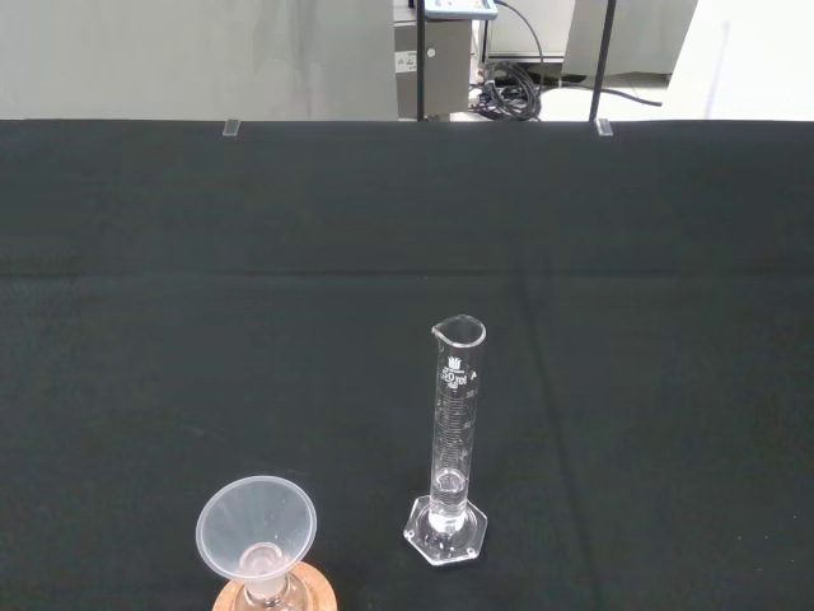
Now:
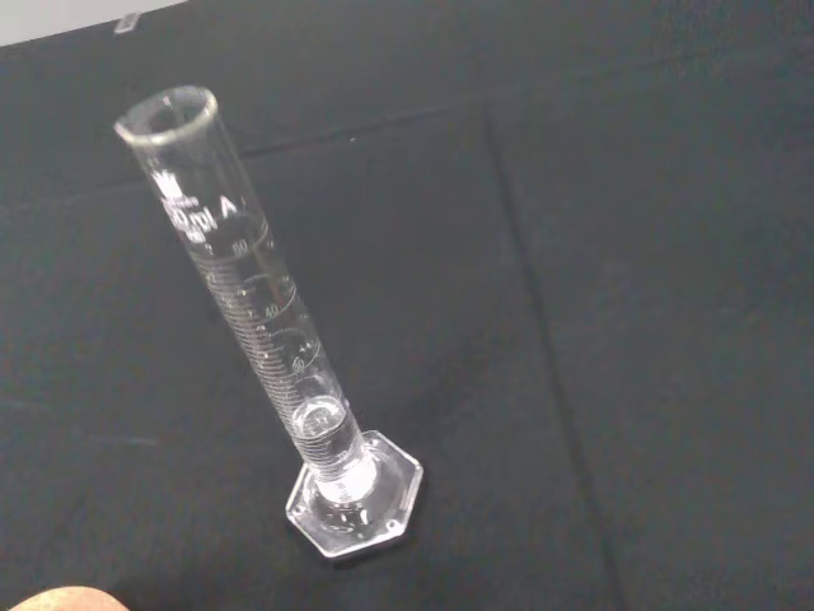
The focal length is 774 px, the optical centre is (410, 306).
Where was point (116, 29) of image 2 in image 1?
[223, 132]
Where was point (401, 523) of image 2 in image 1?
[476, 551]
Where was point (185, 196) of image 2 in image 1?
[459, 369]
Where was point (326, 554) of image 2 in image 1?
[431, 562]
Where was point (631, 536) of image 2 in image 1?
[609, 578]
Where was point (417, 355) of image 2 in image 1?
[479, 447]
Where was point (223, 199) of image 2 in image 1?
[473, 372]
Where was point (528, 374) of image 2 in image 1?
[550, 473]
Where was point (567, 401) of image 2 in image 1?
[574, 494]
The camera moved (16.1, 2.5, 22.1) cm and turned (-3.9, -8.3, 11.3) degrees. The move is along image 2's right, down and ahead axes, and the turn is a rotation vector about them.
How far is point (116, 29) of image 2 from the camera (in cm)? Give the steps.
Match in image 1: (223, 132)
Lens distortion: small
Corrected for the turn = (223, 132) rotated by (3.9, 8.3, -11.3) degrees = (301, 110)
Parallax in x = 301 - 116 = 185 px
Pixels from centre = 301 - 410 = -109 px
Depth = (focal length · move right - pixels from centre · move ahead) / parallax = (774 · 16.1 - (-109) · 22.1) / 185 = (12461.4 - (-2408.9)) / 185 = 14870.3 / 185 = 80.4 cm
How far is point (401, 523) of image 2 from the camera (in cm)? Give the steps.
Match in image 1: (476, 551)
Lens distortion: small
Corrected for the turn = (476, 551) rotated by (3.9, 8.3, -11.3) degrees = (631, 471)
Parallax in x = 631 - 401 = 230 px
Pixels from centre = 631 - 410 = 221 px
Depth = (focal length · move right - pixels from centre · move ahead) / parallax = (774 · 16.1 - 221 · 22.1) / 230 = (12461.4 - 4884.1) / 230 = 7577.3 / 230 = 32.9 cm
